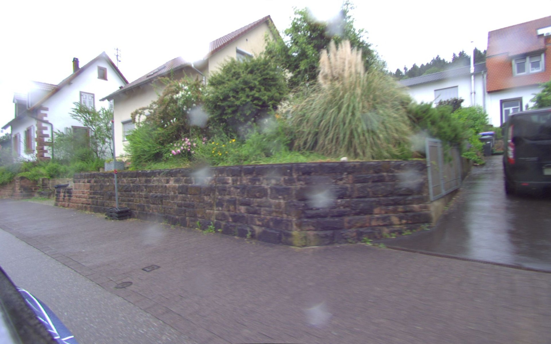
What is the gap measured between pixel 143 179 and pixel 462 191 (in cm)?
894

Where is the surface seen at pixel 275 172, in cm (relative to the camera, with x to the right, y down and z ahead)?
(9, 3, 535)

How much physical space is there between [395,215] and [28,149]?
95.0 feet

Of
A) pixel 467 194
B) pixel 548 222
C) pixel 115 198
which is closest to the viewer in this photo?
pixel 548 222

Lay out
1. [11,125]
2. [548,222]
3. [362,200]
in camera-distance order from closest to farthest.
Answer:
[362,200]
[548,222]
[11,125]

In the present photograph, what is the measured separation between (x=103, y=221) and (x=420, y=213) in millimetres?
8366

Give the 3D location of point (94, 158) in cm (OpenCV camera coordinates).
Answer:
(-1289, -90, 2087)

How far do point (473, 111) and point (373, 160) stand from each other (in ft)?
11.8

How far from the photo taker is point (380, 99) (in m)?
6.58

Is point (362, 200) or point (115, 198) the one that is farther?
point (115, 198)

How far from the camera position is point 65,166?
62.5 ft

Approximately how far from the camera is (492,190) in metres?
7.21

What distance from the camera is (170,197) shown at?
293 inches

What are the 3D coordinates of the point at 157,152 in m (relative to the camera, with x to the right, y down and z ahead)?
(-3.85, -0.61, 9.74)

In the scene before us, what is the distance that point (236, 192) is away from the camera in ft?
19.6

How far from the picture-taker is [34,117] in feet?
72.5

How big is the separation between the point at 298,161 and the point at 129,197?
5.93 meters

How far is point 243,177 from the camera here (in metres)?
5.88

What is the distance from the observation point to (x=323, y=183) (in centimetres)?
513

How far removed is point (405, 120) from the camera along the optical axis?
20.8 ft

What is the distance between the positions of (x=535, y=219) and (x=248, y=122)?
7.13 m

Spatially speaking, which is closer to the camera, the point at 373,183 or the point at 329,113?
the point at 373,183

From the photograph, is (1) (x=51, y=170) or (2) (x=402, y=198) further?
(1) (x=51, y=170)
